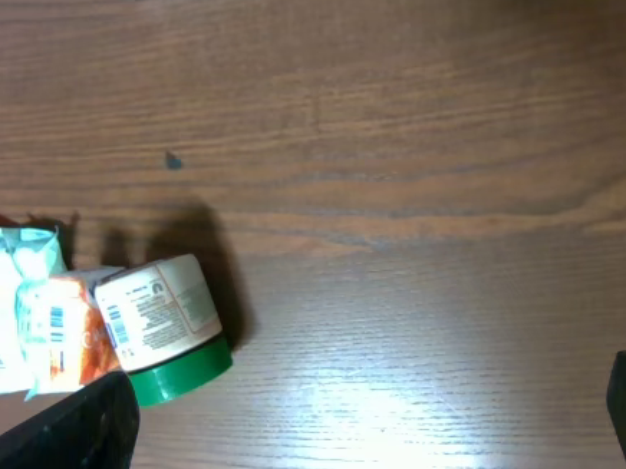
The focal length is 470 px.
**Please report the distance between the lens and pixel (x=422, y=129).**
305 mm.

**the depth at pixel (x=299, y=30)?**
Depth: 323 mm.

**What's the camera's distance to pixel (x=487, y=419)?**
306 mm from the camera.

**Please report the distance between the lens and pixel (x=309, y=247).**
Maybe 331 mm.

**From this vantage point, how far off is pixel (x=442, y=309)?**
Looks like 309 mm.

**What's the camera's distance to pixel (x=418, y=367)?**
Estimated at 316 mm.

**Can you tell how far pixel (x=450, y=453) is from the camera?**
314 mm from the camera.

